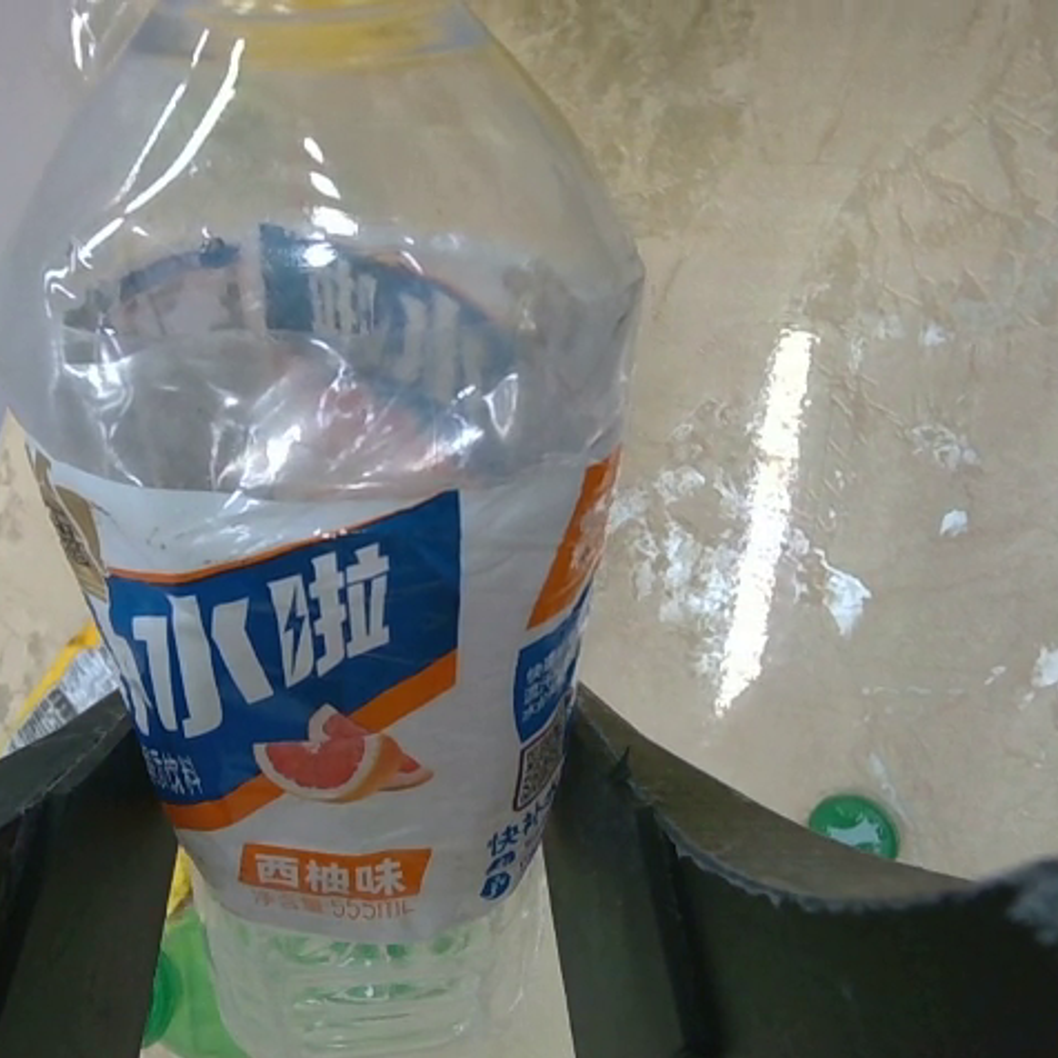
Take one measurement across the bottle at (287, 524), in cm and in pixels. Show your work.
Physical size: about 5.5 cm
Endpoints: (43, 493), (594, 564)
Apparent size = sqrt((594 - 43)^2 + (564 - 493)^2) = 556 px
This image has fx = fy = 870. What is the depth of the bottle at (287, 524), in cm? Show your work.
Depth = focal length * physical size / apparent size = 870 * 5.5 / 556 = 8.6 cm
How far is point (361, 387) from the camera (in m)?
0.08
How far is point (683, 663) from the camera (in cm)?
36.0
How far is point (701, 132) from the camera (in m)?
0.41
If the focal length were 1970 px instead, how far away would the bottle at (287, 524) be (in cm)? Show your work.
Depth = focal length * physical size / apparent size = 1970 * 5.5 / 556 = 19.5 cm
